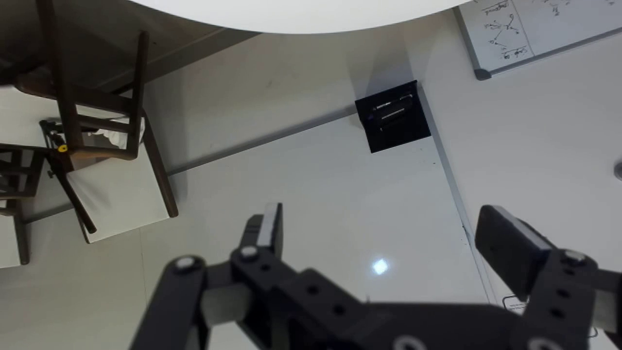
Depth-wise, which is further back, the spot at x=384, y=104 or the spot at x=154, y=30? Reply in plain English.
The spot at x=154, y=30, by depth.
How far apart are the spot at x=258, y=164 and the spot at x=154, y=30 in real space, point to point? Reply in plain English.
About 71 cm apart.
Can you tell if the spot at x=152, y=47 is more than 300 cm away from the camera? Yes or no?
No.
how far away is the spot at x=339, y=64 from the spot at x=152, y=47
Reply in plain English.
Straight line: 85 cm.
